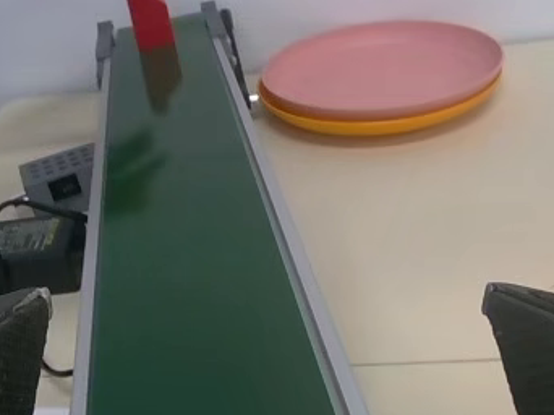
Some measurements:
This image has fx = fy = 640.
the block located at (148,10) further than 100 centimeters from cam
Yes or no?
No.
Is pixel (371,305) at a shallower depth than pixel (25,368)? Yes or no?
No.
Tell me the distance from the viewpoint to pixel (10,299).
Around 8.9 centimeters.
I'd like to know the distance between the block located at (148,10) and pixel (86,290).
Around 33.6 centimeters.
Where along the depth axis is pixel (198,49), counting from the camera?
Around 54.7 centimeters.
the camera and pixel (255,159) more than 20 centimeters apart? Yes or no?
Yes.
